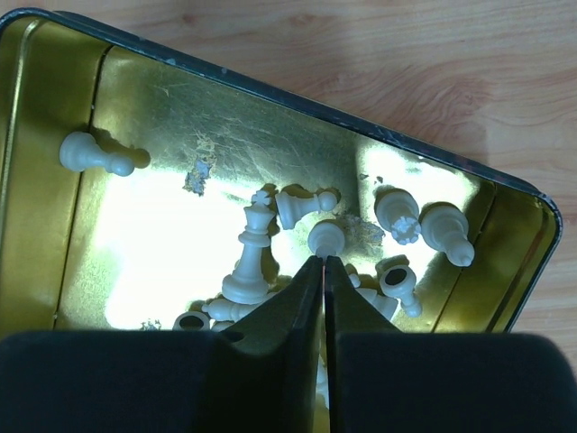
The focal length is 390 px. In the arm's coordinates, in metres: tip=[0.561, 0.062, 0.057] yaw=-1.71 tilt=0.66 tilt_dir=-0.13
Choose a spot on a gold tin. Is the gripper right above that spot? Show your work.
Gold tin: pixel (42, 225)
Where the gripper would land: (326, 246)
Error right in the image ~ -0.109 m
Error up in the image ~ 0.014 m
Image right, in the arm's axes = (cos(yaw), sin(yaw)) = (cos(-1.71), sin(-1.71)) = (-0.139, -0.990)
Image up, in the arm's axes = (-sin(yaw), cos(yaw)) = (0.990, -0.139)
Move = error right * image right + error up * image up = -0.109 * (-0.139, -0.990) + 0.014 * (0.990, -0.139) = (0.029, 0.106) m
Target = tip + move = (0.561, 0.062) + (0.029, 0.106) = (0.590, 0.168) m
Distance to move = sqrt(0.029**2 + 0.106**2) = 0.110 m
Lined up (within 0.02 m)? 0.110 >= 0.02, so no
